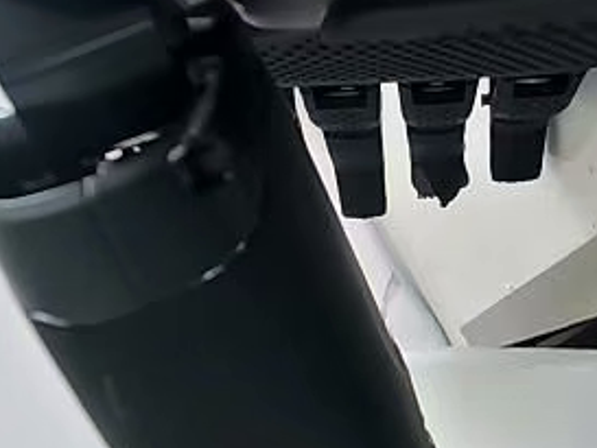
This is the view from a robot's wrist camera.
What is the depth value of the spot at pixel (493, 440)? 0.135 m.
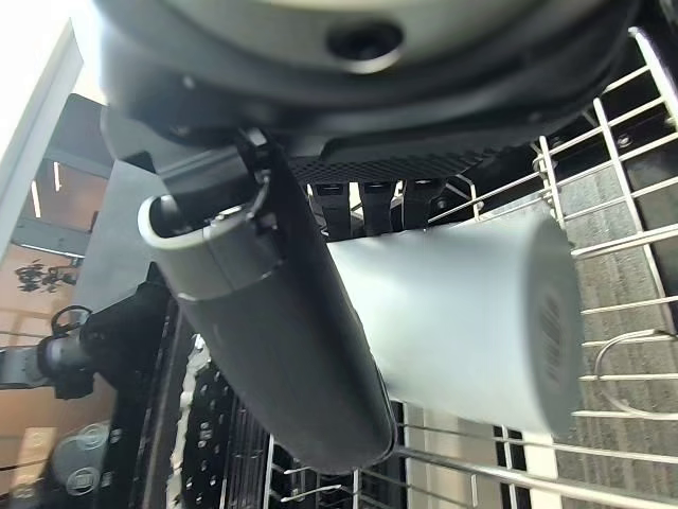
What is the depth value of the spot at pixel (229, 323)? 0.065 m.
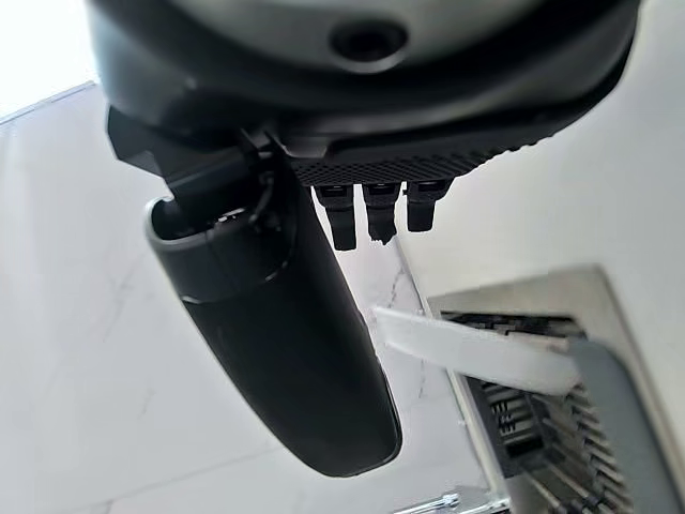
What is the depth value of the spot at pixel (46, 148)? 0.695 m.
